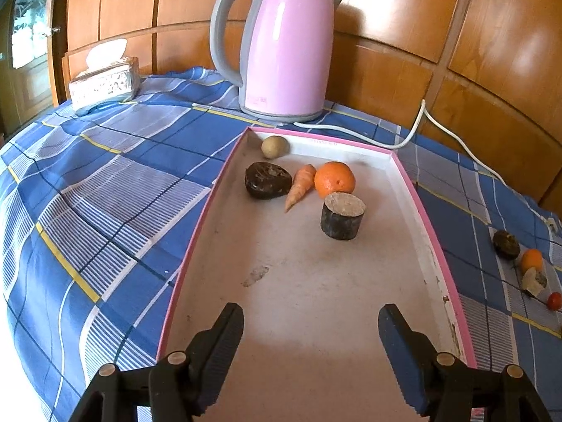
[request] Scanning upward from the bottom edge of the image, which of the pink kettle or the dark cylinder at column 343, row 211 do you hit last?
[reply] the pink kettle
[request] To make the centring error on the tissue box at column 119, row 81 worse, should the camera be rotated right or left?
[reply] right
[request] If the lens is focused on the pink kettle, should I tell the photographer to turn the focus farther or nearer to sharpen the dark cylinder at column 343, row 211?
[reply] nearer
